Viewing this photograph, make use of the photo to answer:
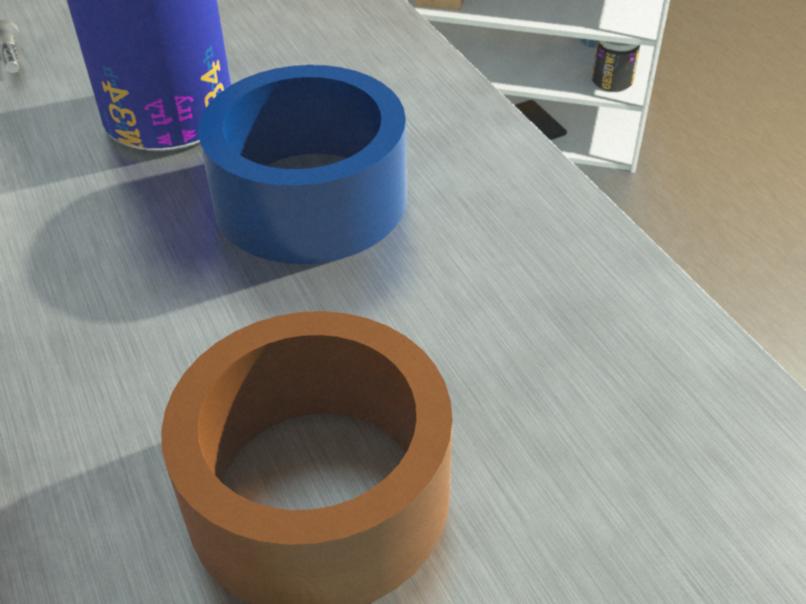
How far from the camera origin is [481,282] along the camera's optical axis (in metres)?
0.444

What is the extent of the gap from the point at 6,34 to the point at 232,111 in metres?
0.213

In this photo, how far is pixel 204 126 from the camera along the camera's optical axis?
1.484 feet

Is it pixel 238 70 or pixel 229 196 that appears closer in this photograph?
pixel 229 196

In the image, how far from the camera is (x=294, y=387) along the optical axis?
0.377 meters

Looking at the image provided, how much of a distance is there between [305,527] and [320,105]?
26.0 centimetres

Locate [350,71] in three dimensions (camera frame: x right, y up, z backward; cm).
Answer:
(-2.7, 11.8, -48.4)

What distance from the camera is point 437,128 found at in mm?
530

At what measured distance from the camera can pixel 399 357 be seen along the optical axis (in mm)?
348

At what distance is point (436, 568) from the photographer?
341mm

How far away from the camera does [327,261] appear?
455 millimetres

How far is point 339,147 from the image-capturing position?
20.05 inches

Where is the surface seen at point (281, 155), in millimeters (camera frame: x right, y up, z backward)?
(-65, 79, -511)

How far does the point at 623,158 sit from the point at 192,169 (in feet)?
5.257

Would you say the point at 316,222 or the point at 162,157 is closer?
the point at 316,222

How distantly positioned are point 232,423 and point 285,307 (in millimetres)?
83

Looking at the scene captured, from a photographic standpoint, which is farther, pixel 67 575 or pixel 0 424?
pixel 0 424

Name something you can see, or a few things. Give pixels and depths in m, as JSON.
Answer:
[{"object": "bolt", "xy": [8, 44], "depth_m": 0.578}]
